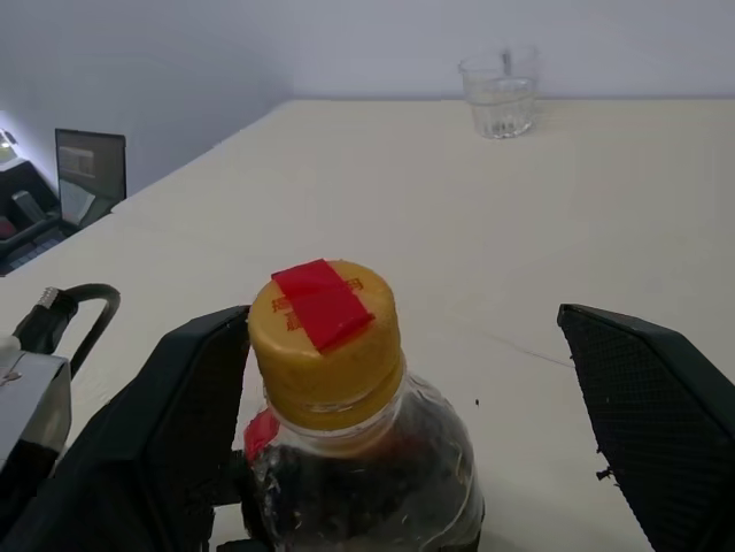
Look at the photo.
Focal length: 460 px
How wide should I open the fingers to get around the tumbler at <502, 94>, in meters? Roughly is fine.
0.08 m

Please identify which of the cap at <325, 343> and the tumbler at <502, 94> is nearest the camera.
the cap

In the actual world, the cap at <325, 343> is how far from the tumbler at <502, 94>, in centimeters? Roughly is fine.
48 cm

